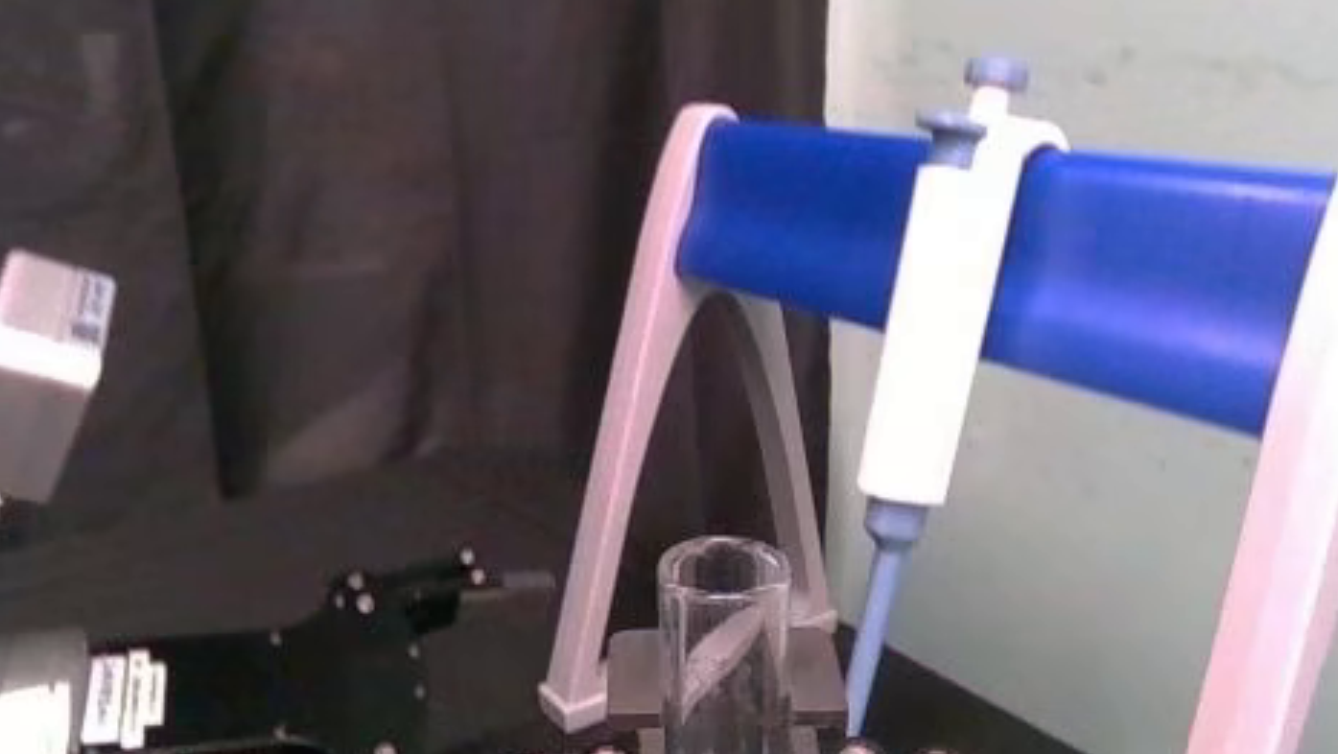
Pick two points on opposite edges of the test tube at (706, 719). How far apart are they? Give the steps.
True span: about 1.6 cm
Edge pixels: (662, 721), (788, 718)
Apparent span = sqrt((788 - 662)^2 + (721 - 718)^2) = 126 px
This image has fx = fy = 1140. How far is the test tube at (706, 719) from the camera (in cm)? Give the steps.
Depth = focal length * true span / apparent span = 1140 * 1.6 / 126 = 14.5 cm
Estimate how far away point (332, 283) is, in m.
0.78
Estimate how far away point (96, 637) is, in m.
0.59
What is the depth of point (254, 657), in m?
0.35
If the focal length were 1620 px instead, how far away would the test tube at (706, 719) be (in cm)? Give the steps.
Depth = focal length * true span / apparent span = 1620 * 1.6 / 126 = 20.6 cm
